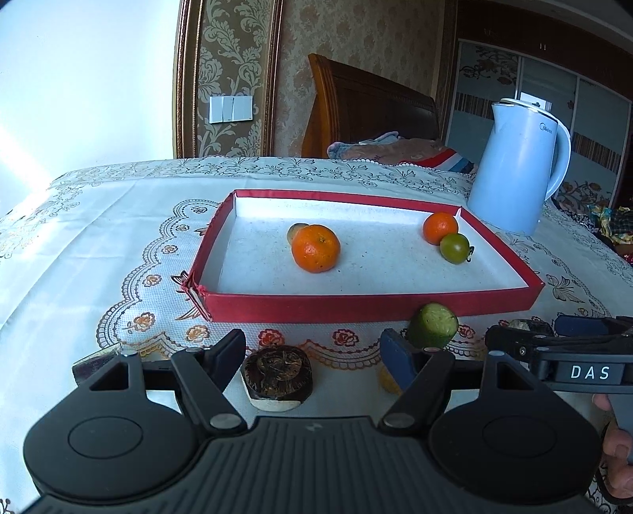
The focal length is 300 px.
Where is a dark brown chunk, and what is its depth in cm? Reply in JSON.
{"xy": [277, 375], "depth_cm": 15.1}
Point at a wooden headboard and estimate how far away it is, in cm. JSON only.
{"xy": [372, 107], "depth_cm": 140.0}
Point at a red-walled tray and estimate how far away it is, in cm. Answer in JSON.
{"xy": [372, 305], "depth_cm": 20.6}
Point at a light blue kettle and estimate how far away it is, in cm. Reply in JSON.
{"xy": [518, 166], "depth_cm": 39.1}
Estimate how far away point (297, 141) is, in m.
1.237
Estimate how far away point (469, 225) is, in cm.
36.5
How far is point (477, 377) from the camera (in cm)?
8.4
